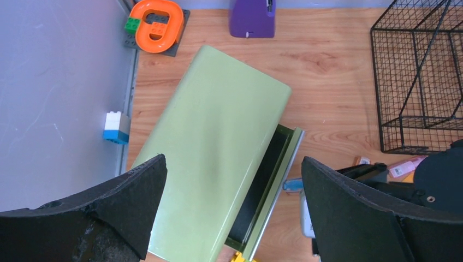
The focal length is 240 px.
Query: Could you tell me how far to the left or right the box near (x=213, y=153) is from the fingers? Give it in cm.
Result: left: 2.8
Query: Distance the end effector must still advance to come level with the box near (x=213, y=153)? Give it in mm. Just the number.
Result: 92
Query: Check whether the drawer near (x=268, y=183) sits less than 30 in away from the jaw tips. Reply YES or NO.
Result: YES
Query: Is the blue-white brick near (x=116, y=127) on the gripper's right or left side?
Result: left
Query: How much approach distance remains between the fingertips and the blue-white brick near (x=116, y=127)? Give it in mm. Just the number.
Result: 243
